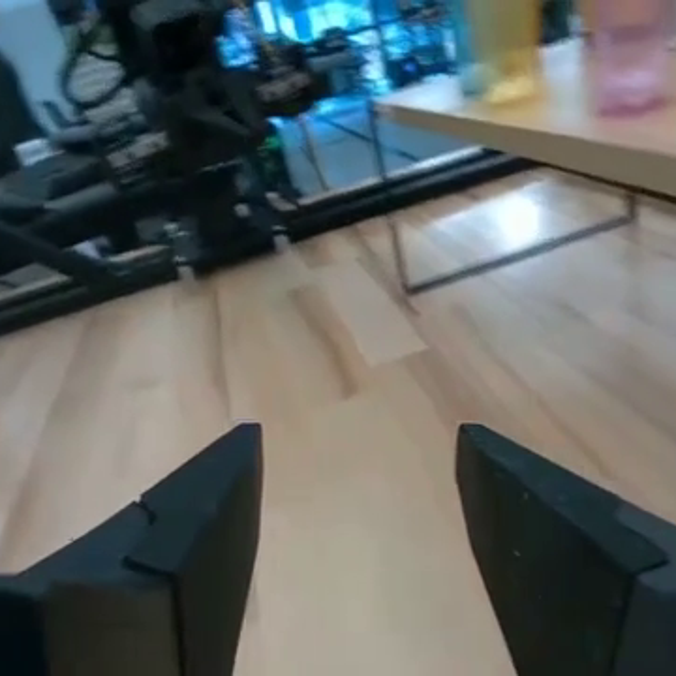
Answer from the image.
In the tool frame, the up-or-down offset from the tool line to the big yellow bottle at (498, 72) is 76 mm up.
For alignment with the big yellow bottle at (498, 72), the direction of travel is right.
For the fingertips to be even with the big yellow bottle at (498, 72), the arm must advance 251 mm.
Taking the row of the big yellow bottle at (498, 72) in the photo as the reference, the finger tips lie below it.
